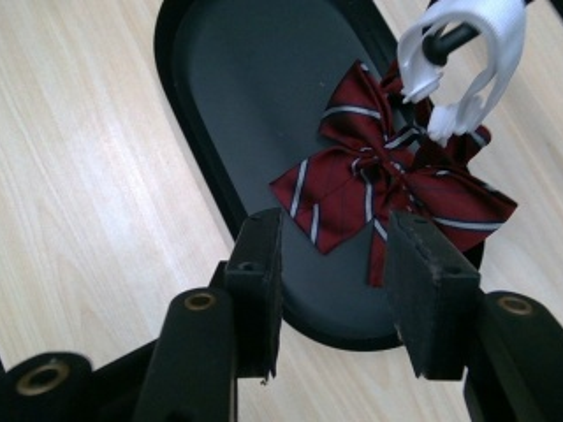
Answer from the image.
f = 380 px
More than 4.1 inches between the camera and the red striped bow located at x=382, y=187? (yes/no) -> yes
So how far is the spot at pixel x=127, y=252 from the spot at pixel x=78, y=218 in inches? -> 1.8 inches
